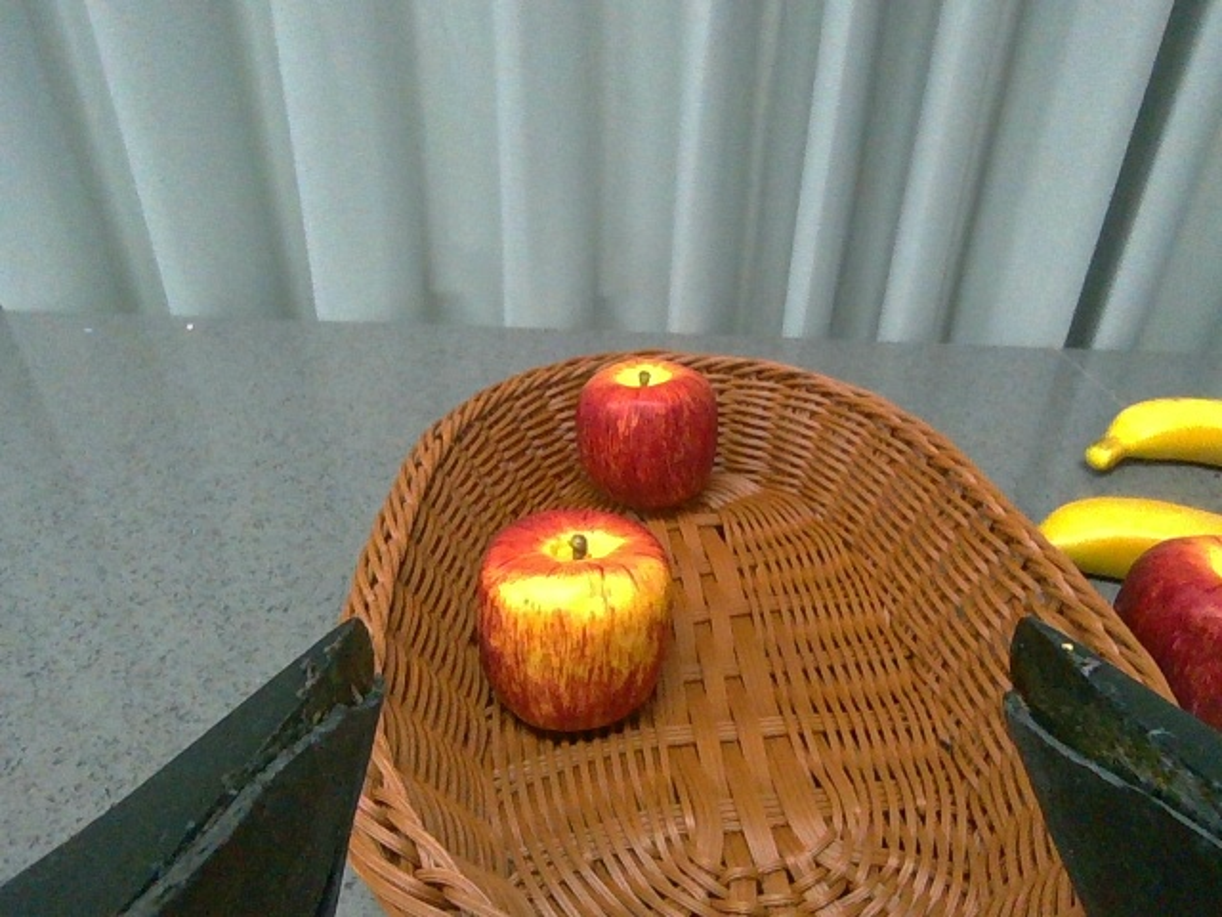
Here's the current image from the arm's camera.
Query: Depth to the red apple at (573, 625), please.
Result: 0.236m.
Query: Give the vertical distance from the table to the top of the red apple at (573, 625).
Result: 0.072m.
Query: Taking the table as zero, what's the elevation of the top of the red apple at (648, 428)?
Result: 0.082m.
